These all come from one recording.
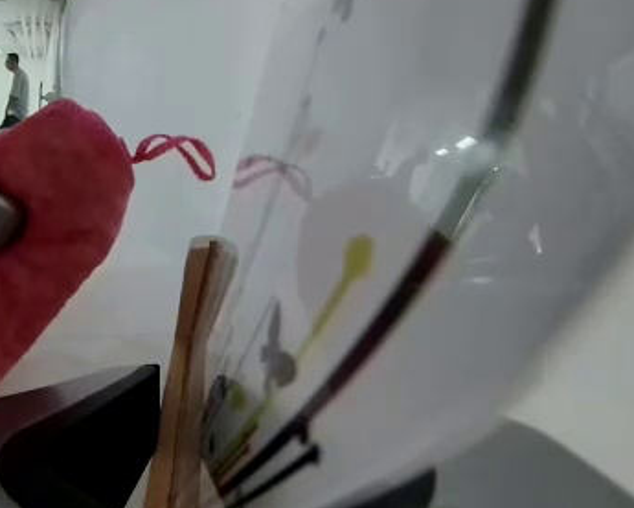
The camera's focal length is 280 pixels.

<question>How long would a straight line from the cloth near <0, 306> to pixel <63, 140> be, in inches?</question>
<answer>3.1</answer>
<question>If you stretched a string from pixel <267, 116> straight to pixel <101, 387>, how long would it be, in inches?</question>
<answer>9.2</answer>
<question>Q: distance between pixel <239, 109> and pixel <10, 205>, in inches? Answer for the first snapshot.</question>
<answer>9.2</answer>
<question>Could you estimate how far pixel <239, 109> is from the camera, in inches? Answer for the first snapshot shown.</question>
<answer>9.9</answer>
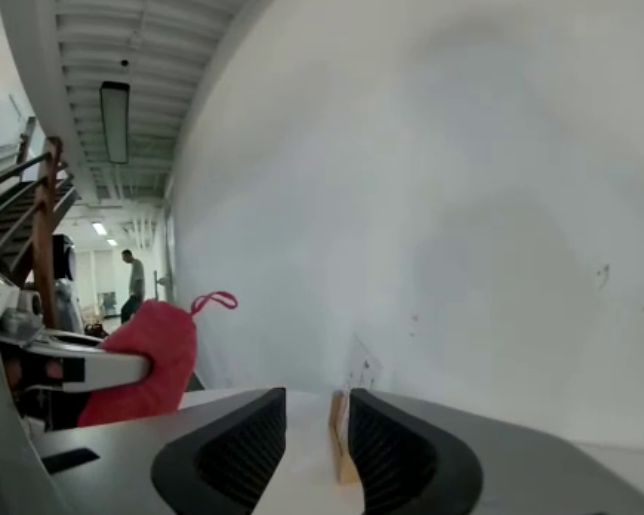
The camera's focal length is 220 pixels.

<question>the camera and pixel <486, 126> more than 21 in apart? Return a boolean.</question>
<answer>False</answer>
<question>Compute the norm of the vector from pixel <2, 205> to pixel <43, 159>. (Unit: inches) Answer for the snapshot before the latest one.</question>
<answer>1.0</answer>
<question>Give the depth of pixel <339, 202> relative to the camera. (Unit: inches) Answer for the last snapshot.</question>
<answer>16.3</answer>
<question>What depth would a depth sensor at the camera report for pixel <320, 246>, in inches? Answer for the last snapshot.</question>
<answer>18.1</answer>
